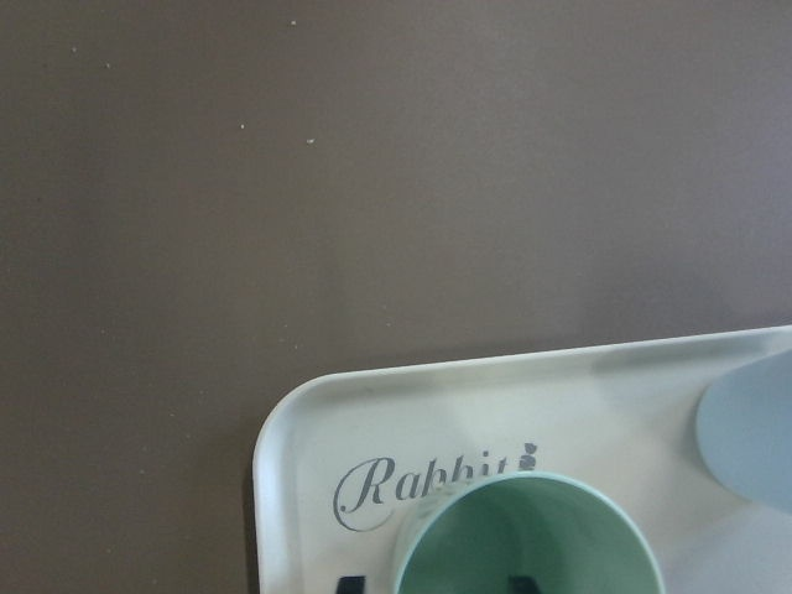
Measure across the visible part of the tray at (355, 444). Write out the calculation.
Real size: about 19.1 cm
Edge pixels: (254, 459), (699, 459)
Size in pixels = 699 - 254 = 445 px
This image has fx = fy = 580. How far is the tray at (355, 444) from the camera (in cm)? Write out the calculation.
Depth = focal length * real size / size in pixels = 580 * 19.1 / 445 = 24.9 cm
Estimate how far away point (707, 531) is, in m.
0.246
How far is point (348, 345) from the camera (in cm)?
24.8
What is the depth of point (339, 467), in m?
0.236
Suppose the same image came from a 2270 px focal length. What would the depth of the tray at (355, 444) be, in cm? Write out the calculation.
Depth = focal length * real size / size in pixels = 2270 * 19.1 / 445 = 97.4 cm
